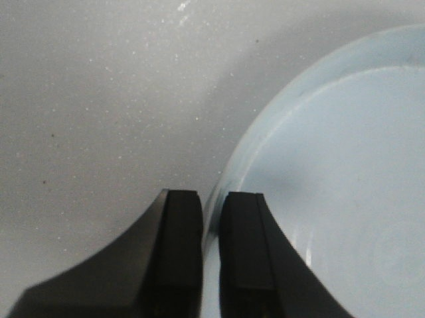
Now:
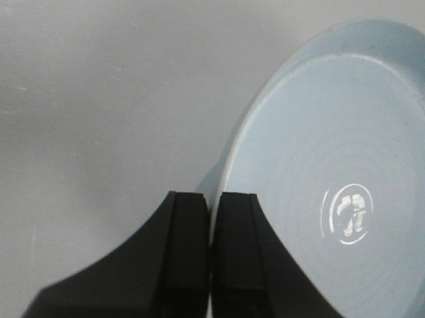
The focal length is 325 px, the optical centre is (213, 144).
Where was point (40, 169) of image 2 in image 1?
[401, 161]
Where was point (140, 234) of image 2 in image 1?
on the gripper
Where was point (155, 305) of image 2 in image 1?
on the gripper
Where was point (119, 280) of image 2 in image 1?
on the gripper
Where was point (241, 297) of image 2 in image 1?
on the gripper
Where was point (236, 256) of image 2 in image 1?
on the gripper
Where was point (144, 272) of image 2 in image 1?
on the gripper
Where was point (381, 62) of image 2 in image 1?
out of view
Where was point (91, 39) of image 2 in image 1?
out of view
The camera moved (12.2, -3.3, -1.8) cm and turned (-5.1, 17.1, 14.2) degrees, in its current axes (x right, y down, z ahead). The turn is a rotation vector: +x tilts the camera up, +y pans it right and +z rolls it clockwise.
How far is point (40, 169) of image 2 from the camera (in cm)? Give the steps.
In image 1: (401, 161)
Lens distortion: small
Without the rotation = (401, 161) rotated by (5.1, -17.1, -14.2) degrees = (284, 101)
Disparity in x = 284 - 40 = 244 px
Pixels from centre = 284 - 213 = 71 px
Depth = (focal length * move right - pixels from centre * move ahead) / disparity = (325 * 12.2 - 71 * (-1.8)) / 244 = (3965 - (-127.8)) / 244 = 4092.8 / 244 = 16.8 cm
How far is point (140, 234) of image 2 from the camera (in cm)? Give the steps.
In image 1: it moves with the camera, so can't triangulate
Depth by eye: about 8.6 cm
